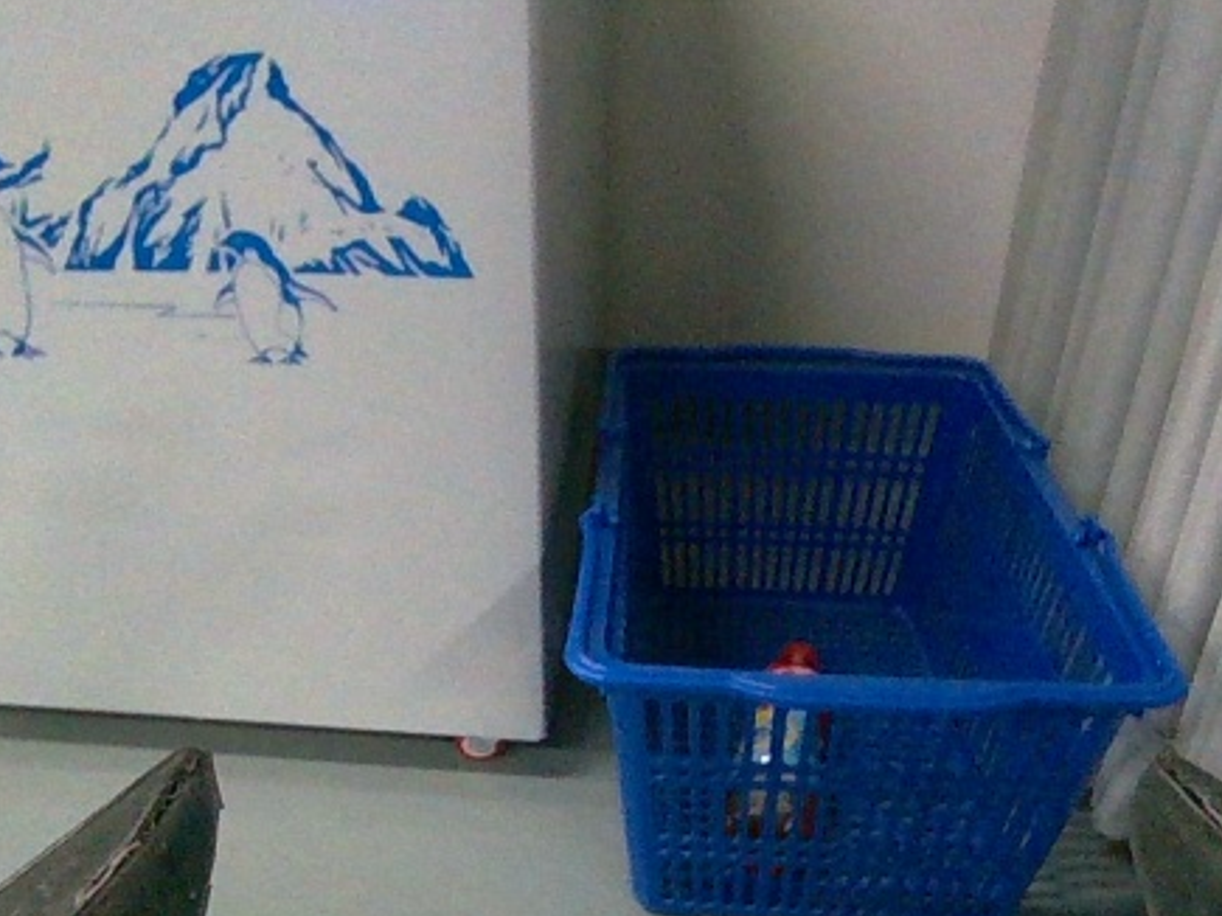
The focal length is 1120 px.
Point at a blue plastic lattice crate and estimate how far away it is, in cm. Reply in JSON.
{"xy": [939, 824], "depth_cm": 70.2}
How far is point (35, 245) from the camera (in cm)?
65.6
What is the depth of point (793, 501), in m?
0.996
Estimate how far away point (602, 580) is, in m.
0.698
